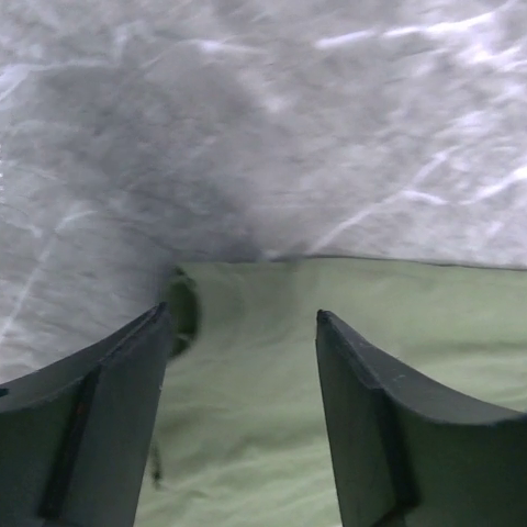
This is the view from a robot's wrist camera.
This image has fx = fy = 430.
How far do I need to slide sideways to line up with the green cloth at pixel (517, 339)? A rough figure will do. Right by 8 in.
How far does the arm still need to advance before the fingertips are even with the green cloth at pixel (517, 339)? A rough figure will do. 3 in.
